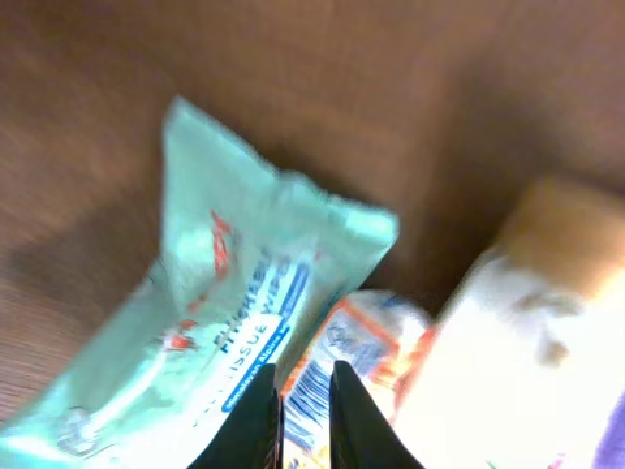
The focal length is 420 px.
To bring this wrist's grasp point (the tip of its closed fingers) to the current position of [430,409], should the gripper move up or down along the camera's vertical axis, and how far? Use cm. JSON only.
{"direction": "down", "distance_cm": 2.3}

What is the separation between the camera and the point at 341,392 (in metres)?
0.08

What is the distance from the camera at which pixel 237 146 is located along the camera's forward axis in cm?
14.9

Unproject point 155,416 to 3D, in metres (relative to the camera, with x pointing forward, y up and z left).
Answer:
(0.148, -0.064, 0.055)

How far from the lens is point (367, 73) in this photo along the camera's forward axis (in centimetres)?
15.1

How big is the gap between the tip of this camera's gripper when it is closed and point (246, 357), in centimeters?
5.7

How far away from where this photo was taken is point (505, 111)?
158mm

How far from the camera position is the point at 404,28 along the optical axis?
0.490ft

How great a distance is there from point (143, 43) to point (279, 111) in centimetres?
5.1

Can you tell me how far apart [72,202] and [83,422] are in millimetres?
79

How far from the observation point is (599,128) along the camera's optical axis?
162mm

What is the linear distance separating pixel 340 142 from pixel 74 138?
94 mm

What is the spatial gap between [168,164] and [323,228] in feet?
0.20

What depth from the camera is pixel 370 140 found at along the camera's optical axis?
15.6 centimetres

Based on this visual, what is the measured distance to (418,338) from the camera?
0.14 metres

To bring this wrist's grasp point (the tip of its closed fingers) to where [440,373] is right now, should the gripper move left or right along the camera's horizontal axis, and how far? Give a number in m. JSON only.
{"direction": "right", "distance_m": 0.043}

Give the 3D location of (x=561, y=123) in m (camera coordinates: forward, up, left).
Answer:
(0.161, 0.042, -0.095)

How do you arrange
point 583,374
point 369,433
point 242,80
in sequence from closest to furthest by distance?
point 369,433 < point 583,374 < point 242,80

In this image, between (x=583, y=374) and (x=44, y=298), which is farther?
(x=44, y=298)

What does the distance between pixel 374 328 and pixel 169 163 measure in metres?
0.09

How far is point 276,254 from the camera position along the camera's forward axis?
14.9cm

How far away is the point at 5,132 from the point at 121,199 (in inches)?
1.75

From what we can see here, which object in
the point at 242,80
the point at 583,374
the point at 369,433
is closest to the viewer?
the point at 369,433

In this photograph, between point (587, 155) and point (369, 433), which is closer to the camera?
point (369, 433)

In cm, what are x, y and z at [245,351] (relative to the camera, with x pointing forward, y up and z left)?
(14.8, -4.1, 2.4)

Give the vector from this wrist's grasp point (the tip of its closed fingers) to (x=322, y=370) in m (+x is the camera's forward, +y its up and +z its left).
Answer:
(0.048, -0.012, -0.005)

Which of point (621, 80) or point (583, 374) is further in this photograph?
point (621, 80)
